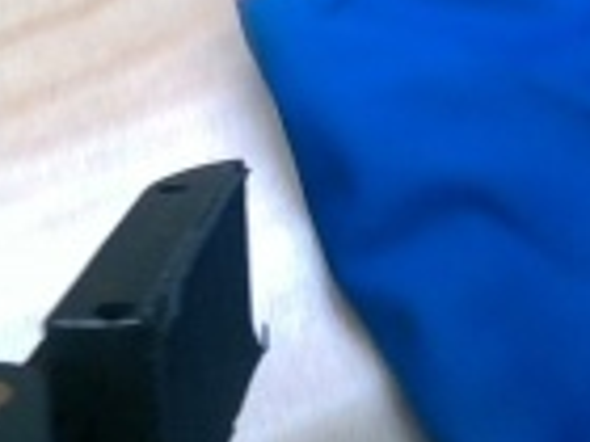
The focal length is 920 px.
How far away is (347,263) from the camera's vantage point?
5.48 inches

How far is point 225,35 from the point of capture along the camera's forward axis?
16.2 cm

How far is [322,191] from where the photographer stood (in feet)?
0.472

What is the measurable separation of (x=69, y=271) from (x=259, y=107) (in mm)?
40

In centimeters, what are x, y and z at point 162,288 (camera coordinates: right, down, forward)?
(-1.0, 0.5, 7.4)

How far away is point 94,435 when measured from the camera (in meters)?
0.072

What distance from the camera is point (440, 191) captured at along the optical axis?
0.143 meters

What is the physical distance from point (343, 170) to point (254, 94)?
2.3 centimetres

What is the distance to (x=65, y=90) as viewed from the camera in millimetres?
158

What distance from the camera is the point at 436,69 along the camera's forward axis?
0.154 meters

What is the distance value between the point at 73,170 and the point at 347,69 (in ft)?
0.156

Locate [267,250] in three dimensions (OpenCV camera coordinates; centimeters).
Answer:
(-0.4, 0.4, 14.2)

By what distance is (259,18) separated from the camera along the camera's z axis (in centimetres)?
16.1

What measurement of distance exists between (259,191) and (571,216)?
0.163 feet

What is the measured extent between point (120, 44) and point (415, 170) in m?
0.057

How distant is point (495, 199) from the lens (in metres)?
0.143

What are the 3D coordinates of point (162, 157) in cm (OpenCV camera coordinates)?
(-2.1, -1.0, 15.1)
